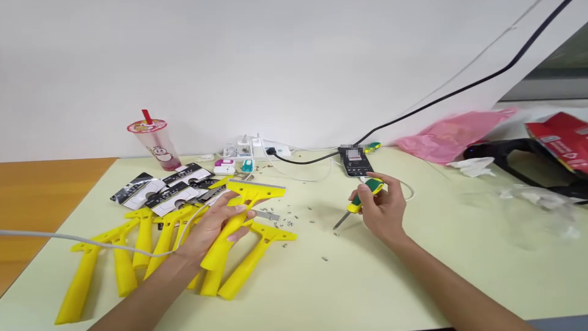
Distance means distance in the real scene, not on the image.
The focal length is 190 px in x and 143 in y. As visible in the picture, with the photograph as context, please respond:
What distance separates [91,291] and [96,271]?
1.64 inches

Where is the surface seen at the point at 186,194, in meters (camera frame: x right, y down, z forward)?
(-0.264, 0.093, 0.426)

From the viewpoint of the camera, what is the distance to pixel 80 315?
204 mm

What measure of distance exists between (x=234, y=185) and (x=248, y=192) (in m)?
0.031

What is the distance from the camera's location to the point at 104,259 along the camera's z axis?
0.287 metres

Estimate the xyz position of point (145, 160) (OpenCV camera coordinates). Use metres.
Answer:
(-0.557, -0.031, 0.642)

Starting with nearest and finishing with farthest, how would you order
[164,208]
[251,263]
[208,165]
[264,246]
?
[251,263] → [264,246] → [164,208] → [208,165]

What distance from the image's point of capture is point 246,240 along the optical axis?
35.5 centimetres

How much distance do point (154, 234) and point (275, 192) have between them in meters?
0.301

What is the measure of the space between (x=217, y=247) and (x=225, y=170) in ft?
1.082

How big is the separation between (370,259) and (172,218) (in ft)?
1.396

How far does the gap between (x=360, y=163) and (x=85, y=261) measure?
0.726 meters

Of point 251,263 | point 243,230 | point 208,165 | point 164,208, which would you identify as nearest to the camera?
point 243,230

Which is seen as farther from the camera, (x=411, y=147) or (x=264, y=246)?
(x=411, y=147)

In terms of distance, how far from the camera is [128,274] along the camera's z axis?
257 millimetres

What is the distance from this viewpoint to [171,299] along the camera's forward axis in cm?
21.7

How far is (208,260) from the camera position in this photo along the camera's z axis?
243 millimetres

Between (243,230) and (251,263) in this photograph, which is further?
(251,263)

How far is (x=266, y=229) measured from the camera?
37.9 centimetres

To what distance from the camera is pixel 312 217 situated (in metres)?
0.443

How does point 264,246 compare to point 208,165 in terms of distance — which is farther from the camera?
point 208,165

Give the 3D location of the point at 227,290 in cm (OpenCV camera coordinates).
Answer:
(-10.7, 27.3, 26.8)

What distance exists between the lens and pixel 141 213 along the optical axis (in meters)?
0.374
